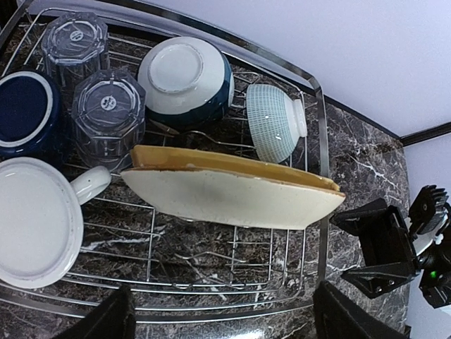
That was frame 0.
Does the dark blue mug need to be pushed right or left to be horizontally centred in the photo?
Right.

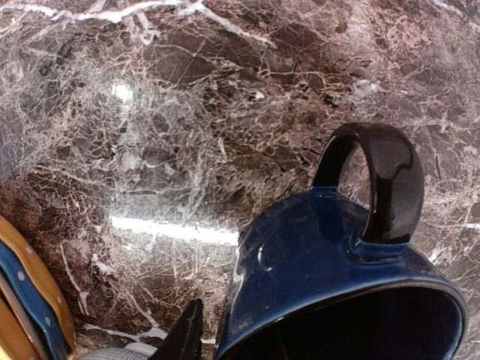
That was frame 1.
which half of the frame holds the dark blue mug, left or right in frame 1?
Right.

